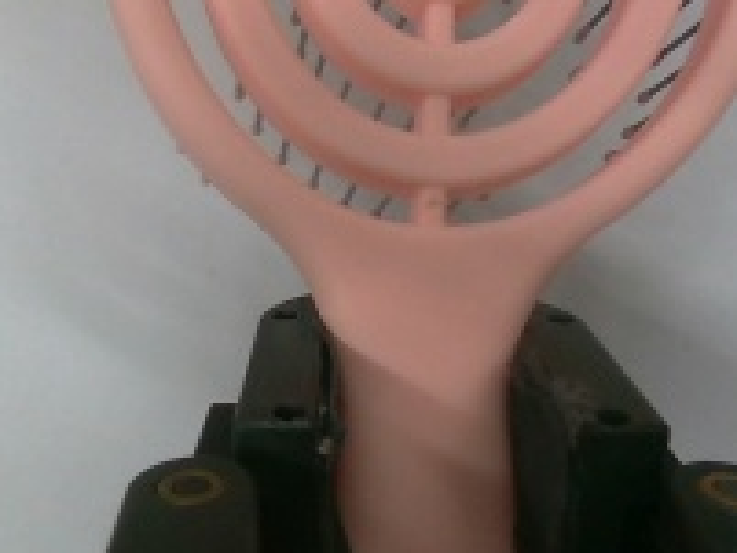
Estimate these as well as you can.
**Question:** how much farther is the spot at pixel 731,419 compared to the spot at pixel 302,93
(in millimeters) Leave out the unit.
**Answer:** 70

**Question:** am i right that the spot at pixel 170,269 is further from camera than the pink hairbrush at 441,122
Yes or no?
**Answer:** Yes.

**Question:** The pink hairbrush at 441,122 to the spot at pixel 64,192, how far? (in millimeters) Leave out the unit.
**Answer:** 95

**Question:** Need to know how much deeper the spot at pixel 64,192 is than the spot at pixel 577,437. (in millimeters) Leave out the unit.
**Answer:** 81

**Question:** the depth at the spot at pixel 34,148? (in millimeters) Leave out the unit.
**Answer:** 146

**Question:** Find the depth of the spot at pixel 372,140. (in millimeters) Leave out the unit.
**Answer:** 70

